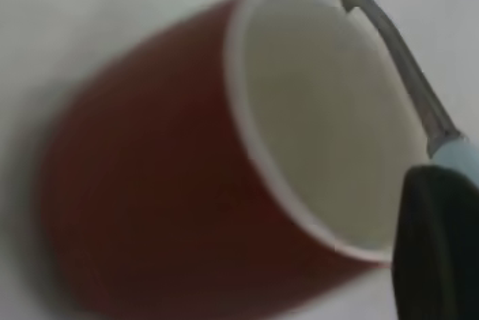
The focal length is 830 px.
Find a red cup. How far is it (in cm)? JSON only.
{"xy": [222, 174], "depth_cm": 19.7}
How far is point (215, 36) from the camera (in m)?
0.211
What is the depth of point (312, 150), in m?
0.239
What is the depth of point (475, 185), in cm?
11.9
